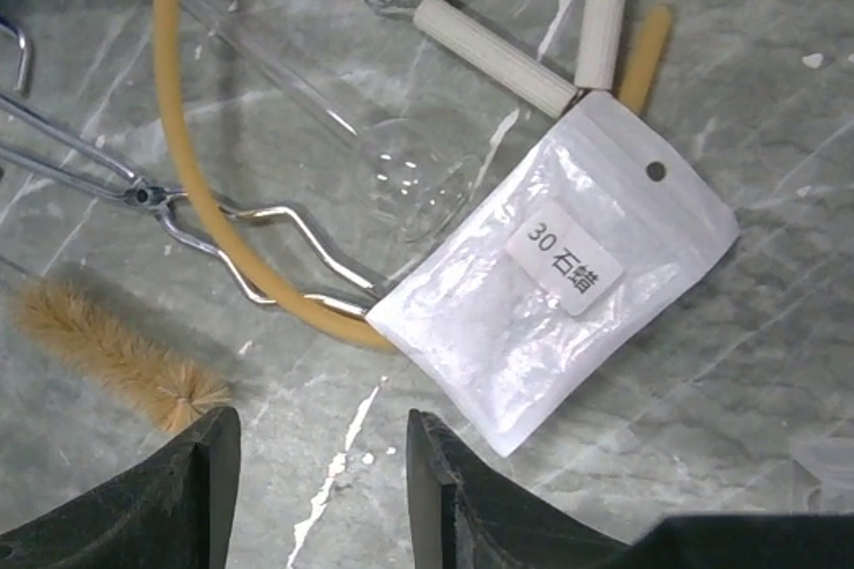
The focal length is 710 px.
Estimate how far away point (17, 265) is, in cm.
28.3
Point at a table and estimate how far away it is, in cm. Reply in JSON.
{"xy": [705, 488], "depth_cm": 21.2}
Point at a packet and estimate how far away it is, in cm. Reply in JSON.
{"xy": [560, 291], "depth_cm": 20.1}
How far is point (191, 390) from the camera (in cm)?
24.6
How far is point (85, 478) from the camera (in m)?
0.283
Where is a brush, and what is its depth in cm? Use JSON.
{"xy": [119, 355], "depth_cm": 25.4}
